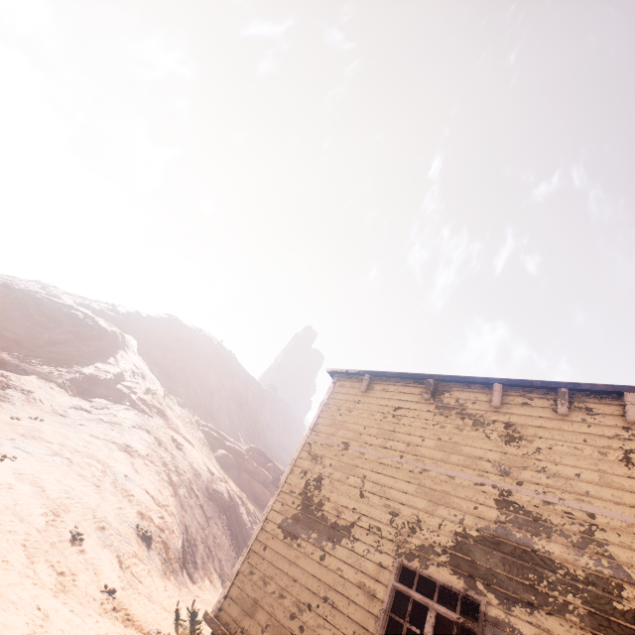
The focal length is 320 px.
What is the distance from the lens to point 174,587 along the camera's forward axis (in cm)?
1010

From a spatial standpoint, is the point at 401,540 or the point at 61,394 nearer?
the point at 401,540

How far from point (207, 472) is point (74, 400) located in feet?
31.0

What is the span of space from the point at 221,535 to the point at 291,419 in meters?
62.5

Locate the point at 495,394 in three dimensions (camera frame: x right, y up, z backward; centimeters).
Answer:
(374, -161, -666)

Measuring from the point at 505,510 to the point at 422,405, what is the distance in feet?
8.55

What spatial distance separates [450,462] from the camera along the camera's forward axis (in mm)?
6211

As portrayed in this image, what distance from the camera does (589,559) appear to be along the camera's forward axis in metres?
4.38

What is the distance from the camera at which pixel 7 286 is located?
1085 inches

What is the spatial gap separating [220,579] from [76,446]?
29.7ft

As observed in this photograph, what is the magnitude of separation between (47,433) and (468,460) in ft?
54.3

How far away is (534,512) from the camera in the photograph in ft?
16.5

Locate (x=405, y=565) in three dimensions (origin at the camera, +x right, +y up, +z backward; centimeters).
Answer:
(149, -420, -538)

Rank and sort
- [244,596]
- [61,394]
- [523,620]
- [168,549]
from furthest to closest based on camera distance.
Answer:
[61,394] > [168,549] > [244,596] > [523,620]

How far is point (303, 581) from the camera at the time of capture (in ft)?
19.6

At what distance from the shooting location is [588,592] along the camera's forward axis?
4152mm

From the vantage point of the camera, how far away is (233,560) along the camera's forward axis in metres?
17.4

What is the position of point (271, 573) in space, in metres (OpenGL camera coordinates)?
(-0.93, -5.16, -6.39)

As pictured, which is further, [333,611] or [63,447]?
[63,447]

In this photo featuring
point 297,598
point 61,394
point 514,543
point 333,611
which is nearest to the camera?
point 514,543

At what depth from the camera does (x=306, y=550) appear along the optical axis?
639 centimetres

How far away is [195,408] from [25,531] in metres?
31.5

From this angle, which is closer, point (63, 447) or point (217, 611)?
point (217, 611)
